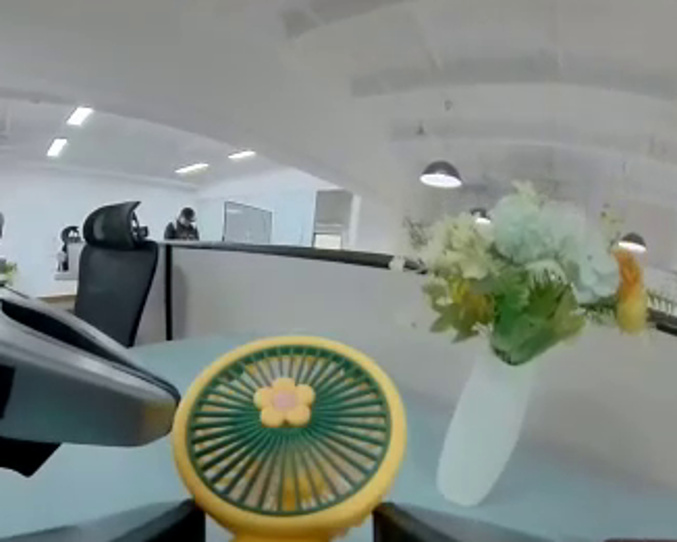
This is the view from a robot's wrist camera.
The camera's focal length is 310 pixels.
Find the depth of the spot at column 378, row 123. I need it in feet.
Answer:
16.3 feet.
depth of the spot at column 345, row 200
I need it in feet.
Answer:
19.1 feet.
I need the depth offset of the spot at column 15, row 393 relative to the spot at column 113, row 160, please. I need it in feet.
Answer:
-14.7 feet.
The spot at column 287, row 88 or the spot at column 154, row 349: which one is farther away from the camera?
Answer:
The spot at column 287, row 88.
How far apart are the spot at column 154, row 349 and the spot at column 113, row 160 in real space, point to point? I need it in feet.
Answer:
18.2 feet.
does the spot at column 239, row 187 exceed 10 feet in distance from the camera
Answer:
Yes.
